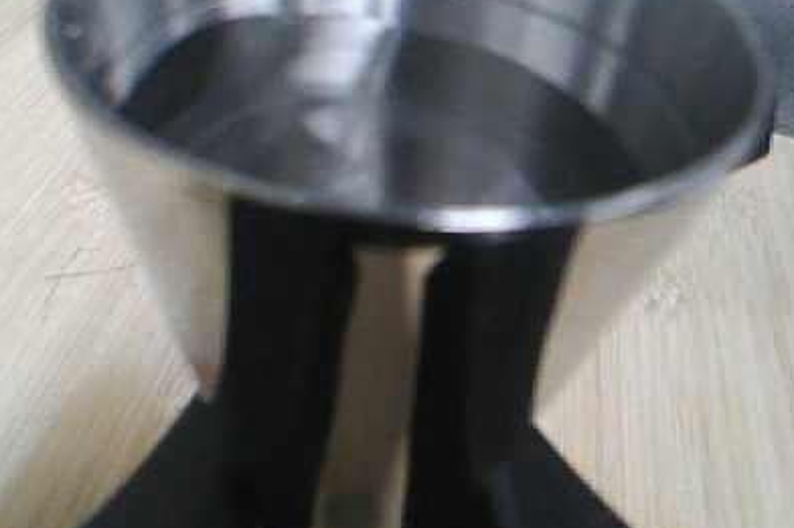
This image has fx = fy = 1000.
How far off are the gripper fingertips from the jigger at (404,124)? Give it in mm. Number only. 47
